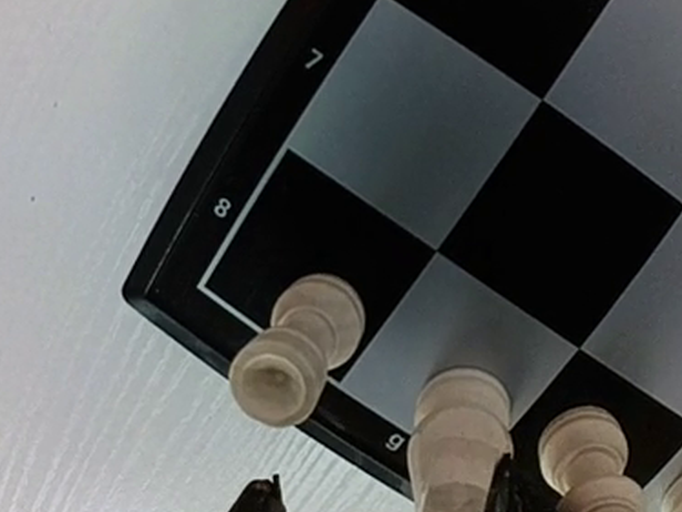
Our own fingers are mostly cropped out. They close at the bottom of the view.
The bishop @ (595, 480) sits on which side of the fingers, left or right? right
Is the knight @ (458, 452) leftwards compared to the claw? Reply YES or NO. NO.
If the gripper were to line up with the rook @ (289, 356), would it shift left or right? Looks like left.
